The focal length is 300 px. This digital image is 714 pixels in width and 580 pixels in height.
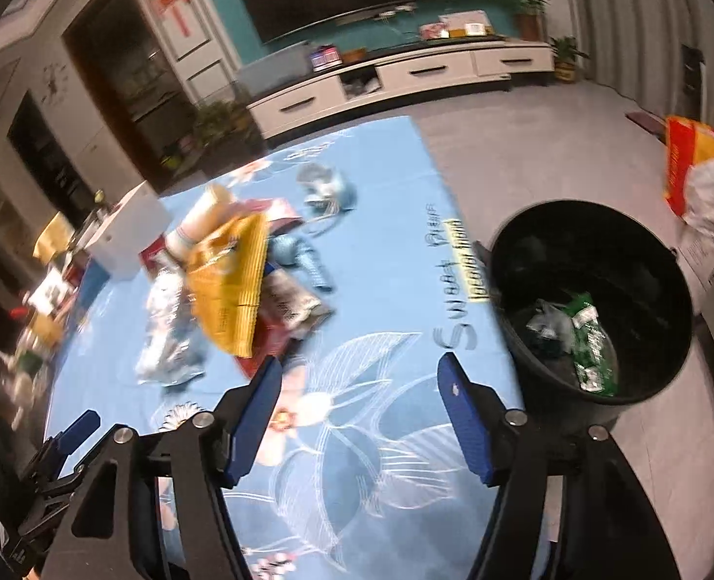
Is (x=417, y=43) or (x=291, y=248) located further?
(x=417, y=43)

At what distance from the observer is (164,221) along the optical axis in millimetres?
567

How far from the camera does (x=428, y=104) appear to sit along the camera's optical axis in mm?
1577

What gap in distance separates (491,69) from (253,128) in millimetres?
1577

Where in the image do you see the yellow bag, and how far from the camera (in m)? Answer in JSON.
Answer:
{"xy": [230, 283], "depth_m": 0.212}

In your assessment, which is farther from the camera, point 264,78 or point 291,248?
point 264,78

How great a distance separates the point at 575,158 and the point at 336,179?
45.49 inches

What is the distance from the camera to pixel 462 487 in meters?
0.158

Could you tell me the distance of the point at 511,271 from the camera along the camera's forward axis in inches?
11.33

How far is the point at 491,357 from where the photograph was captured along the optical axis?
20.6cm

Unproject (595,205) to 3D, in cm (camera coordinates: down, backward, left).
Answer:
(-9.0, -24.2, -26.0)

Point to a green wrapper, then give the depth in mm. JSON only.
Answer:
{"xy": [592, 342], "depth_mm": 292}

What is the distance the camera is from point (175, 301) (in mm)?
292

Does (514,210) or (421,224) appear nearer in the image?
(421,224)

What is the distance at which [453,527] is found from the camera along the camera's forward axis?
142mm

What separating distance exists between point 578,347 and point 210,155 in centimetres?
203.4

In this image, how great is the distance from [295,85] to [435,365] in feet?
6.102

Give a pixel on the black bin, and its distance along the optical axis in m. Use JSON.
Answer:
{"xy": [597, 298], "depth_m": 0.310}

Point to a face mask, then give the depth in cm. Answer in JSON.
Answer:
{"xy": [325, 193], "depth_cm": 36.2}

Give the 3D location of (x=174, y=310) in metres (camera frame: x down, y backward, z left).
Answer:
(0.024, -0.289, 0.201)

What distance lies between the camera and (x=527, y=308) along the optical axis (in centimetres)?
36.0
